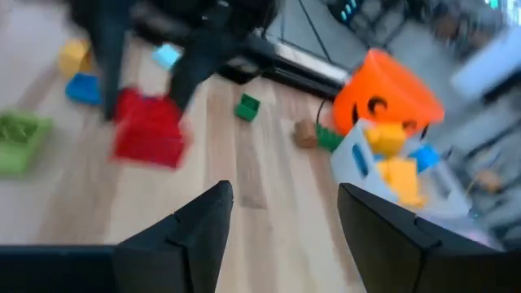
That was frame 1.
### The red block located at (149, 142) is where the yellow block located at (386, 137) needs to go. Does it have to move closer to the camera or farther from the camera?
Closer.

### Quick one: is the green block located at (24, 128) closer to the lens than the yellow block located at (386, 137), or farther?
Closer.

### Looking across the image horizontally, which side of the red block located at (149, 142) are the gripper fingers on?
Right.

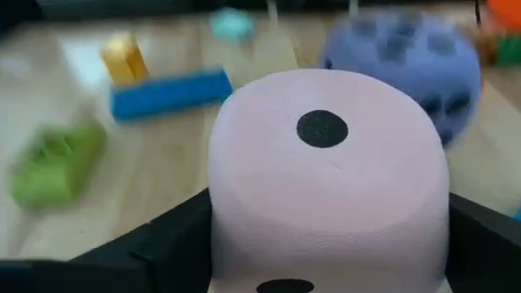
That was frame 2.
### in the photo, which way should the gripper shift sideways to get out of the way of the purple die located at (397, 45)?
Left.

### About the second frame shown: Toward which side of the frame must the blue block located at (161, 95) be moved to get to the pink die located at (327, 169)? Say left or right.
Right.

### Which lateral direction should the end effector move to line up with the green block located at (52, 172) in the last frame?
Left.

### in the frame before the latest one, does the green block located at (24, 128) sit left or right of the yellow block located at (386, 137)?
Left.

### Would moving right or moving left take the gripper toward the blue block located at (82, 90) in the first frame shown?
Left.

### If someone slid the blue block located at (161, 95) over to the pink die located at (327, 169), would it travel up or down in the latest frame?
Down.

